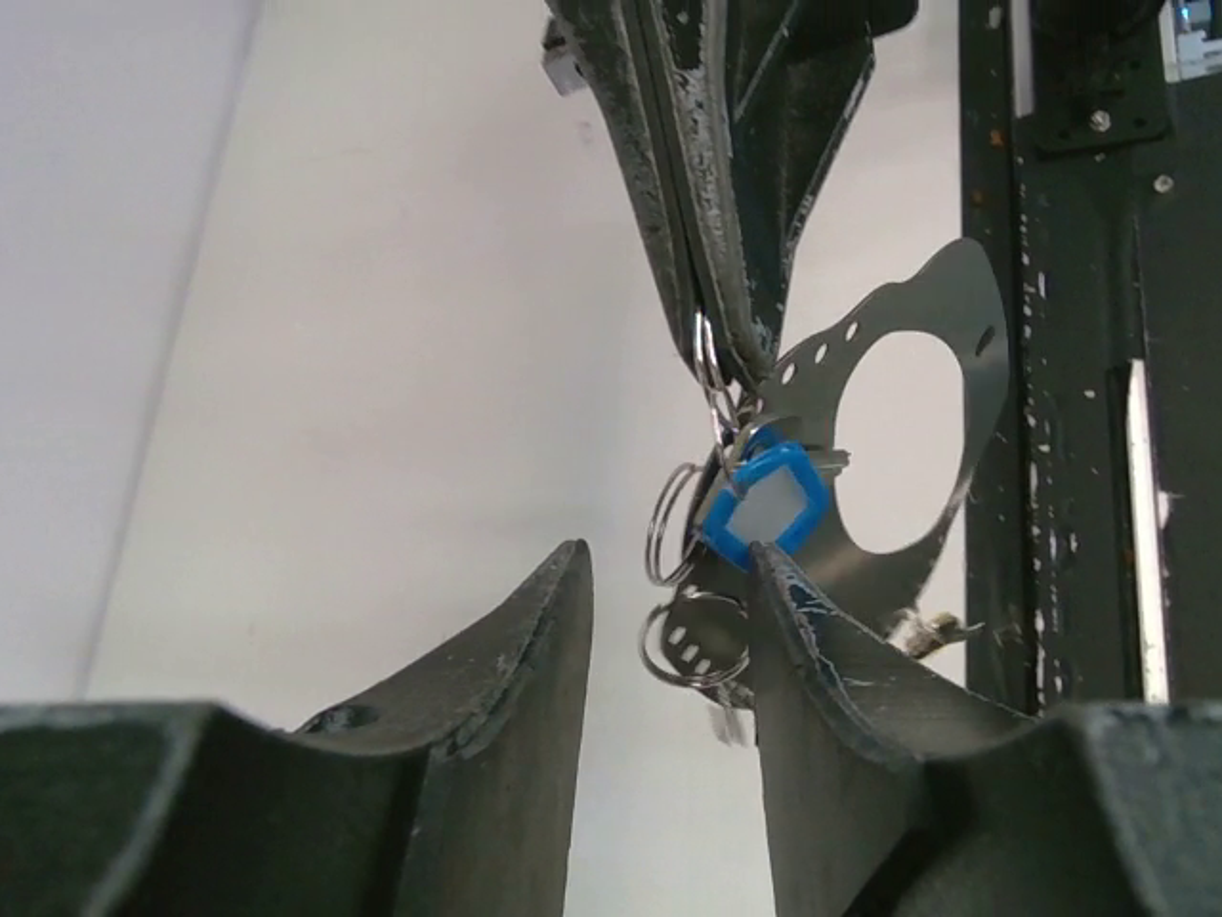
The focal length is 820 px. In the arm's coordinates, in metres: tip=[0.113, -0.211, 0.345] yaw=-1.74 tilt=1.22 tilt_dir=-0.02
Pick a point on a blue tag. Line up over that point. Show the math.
Blue tag: at (770, 507)
Spot straight below the gripper: (909, 669)
Offset right in the image ≈ 0.018 m (measured parallel to the ground, though from here the point appears left of the landing spot)
Offset up in the image ≈ 0.010 m
Image right, in the arm's axes = (cos(yaw), sin(yaw)) = (cos(-1.74), sin(-1.74)) = (-0.168, -0.986)
Image up, in the arm's axes = (-sin(yaw), cos(yaw)) = (0.986, -0.168)
Move = offset right × image right + offset up × image up = 0.018 × (-0.168, -0.986) + 0.010 × (0.986, -0.168) = (0.007, -0.019) m
Target = tip + move = (0.113, -0.211) + (0.007, -0.019) = (0.120, -0.230) m
Distance to move = √(0.007² + (-0.019)²) = 0.02025 m
Already lined up (within 0.02 m)? 0.02025 ≥ 0.02, so no
